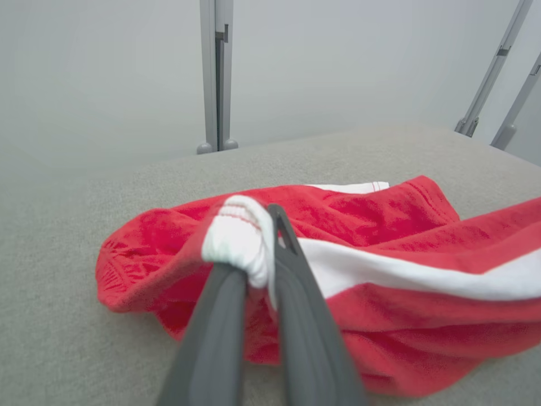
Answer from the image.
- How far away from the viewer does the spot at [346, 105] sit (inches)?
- 31.6 inches.
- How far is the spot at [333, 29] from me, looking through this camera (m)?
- 0.646 metres.
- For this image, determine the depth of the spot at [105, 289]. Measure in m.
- 0.169 metres.
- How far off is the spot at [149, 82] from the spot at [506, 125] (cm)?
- 135.7 centimetres.
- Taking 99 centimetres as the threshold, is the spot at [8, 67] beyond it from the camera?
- No.
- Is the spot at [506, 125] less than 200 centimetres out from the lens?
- Yes.
